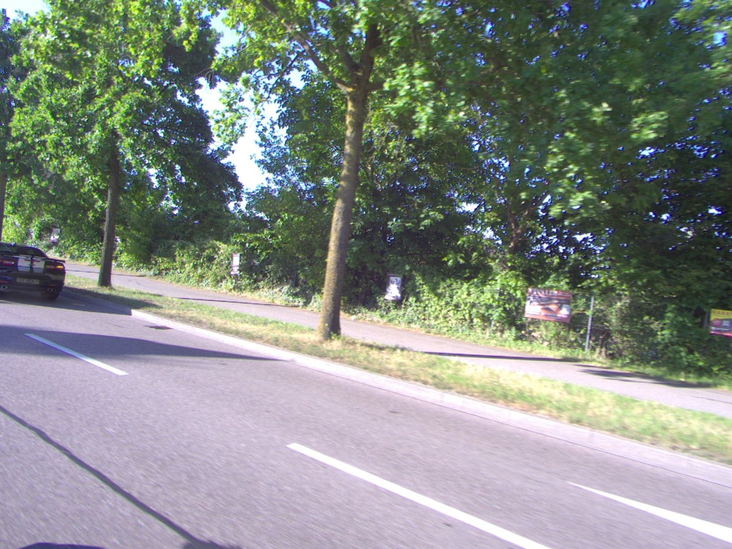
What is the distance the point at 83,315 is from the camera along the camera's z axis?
34.9ft

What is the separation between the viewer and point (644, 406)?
23.1ft

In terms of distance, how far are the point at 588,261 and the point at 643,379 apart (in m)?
6.11

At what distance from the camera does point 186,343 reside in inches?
343

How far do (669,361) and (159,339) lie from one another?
12081 millimetres

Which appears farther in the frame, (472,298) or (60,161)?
(60,161)

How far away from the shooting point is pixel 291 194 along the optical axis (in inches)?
636

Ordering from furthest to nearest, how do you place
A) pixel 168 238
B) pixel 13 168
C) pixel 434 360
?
1. pixel 168 238
2. pixel 13 168
3. pixel 434 360

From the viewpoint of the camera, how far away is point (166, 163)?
13948 mm

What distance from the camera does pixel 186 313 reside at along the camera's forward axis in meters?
12.2

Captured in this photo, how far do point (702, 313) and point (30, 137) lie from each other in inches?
876

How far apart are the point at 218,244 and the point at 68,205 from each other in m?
8.62

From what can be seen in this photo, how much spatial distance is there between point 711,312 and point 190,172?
16.3 metres

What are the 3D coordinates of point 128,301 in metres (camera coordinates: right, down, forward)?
(-6.72, 0.74, 13.13)

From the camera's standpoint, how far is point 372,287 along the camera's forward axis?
1668 cm

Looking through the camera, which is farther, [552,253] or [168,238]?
[168,238]

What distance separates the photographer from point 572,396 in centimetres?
714

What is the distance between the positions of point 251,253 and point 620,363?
46.2 feet

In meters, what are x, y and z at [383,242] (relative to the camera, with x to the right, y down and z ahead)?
(0.61, -1.03, 15.33)

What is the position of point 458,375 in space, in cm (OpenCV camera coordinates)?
(165, 173, 791)

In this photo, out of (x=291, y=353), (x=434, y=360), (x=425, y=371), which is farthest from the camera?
(x=434, y=360)

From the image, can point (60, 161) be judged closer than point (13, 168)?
Yes

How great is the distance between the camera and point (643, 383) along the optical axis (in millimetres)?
9248
